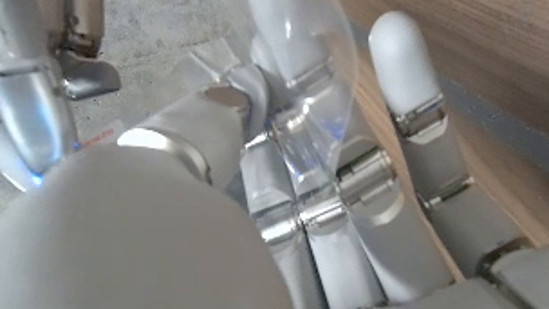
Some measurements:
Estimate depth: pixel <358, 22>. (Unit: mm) 426 mm
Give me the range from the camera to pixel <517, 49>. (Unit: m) 0.238 m
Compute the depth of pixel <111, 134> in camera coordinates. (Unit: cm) 77.9 cm
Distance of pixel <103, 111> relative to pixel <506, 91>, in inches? 26.7 in
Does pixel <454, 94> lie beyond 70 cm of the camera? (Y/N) N
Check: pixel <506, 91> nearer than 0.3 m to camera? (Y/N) Y
